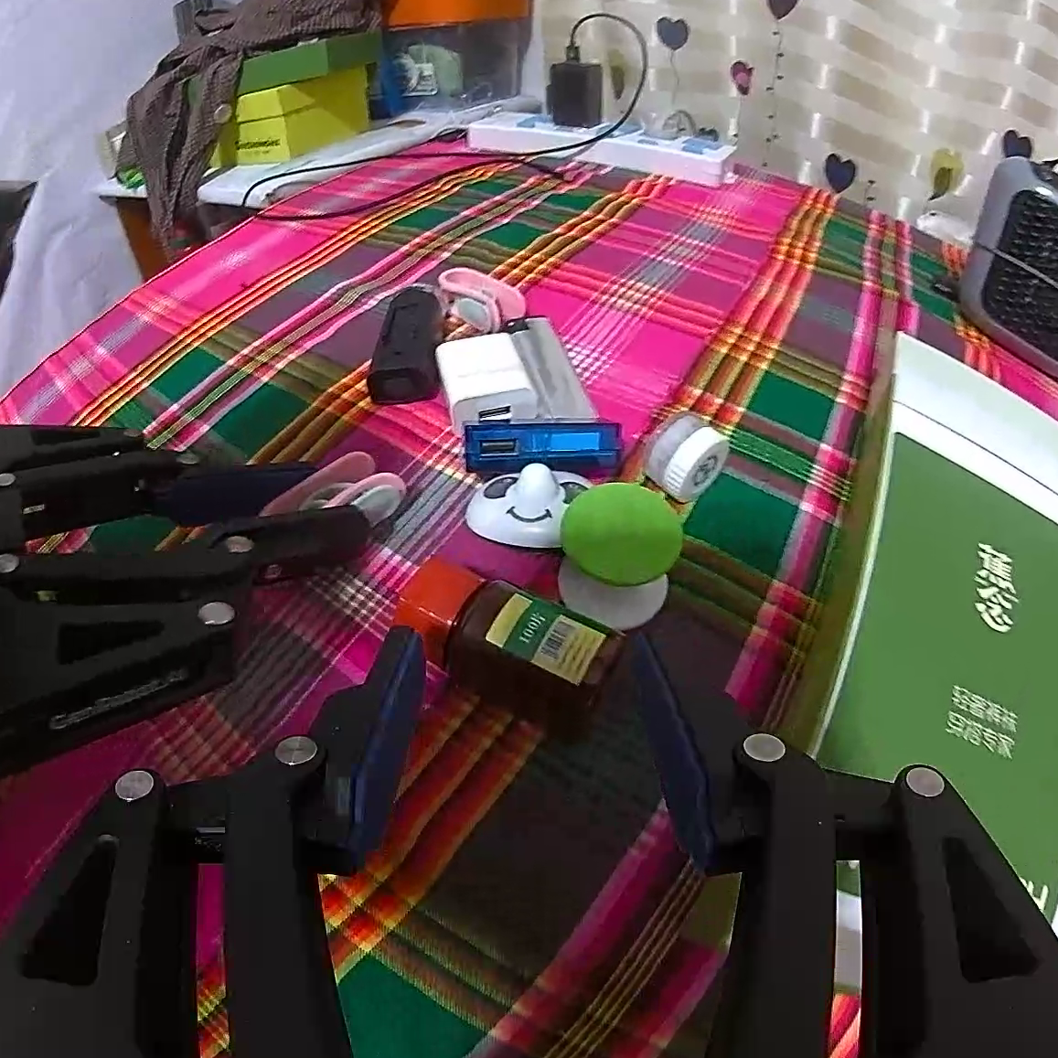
Q1. To slide the red cap at <437, 589> away from the green lid at <620, 531>, which way do I push it, right or left, from the camera's view?
A1. Left

Q2. If the red cap at <437, 589> should be pushed away from the green lid at <620, 531>, do the fingers go on its left or right side in the camera image?
A2. Right

